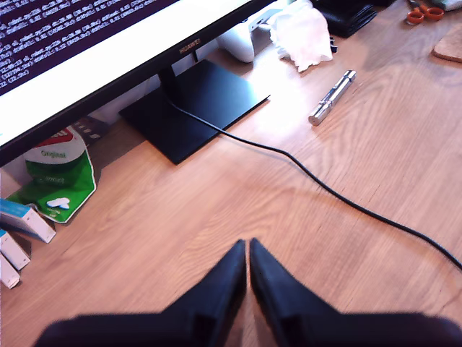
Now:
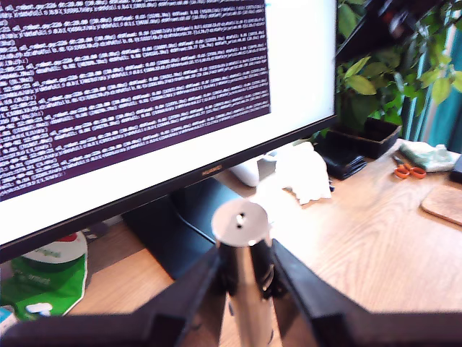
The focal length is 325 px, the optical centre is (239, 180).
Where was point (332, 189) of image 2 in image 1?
[334, 49]
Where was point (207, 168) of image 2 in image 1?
[183, 43]
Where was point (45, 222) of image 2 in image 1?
[29, 122]
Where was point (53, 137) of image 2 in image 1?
[4, 32]
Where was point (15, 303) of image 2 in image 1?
[37, 201]
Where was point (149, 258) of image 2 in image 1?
[151, 148]
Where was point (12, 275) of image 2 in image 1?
[31, 179]
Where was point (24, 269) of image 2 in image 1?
[39, 173]
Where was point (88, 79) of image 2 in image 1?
out of view
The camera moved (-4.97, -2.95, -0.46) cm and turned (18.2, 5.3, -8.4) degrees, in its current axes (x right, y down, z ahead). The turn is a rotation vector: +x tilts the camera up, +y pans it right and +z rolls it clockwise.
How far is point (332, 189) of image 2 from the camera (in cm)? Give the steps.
Match in image 1: (334, 49)
Lens distortion: small
With the camera's turn undone = (334, 49) rotated by (-18.2, -5.3, 8.4) degrees = (306, 172)
Disparity in x = 306 − 332 = -26 px
Pixels from centre = 306 − 239 = 67 px
Depth = (focal length × move right − pixels from centre × move ahead) / disparity = (325 × (-4.97) − 67 × (-0.46)) / (-26) = (-1615.25 − (-30.82)) / (-26) = -1584.43 / (-26) = 60.9 cm
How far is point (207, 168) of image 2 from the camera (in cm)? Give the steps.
Match in image 1: (183, 43)
Lens distortion: small
With the camera's turn undone = (183, 43) rotated by (-18.2, -5.3, 8.4) degrees = (169, 144)
Disparity in x = 169 − 207 = -38 px
Pixels from centre = 169 − 239 = -70 px
Depth = (focal length × move right − pixels from centre × move ahead) / disparity = (325 × (-4.97) − (-70) × (-0.46)) / (-38) = (-1615.25 − 32.2) / (-38) = -1647.45 / (-38) = 43.4 cm
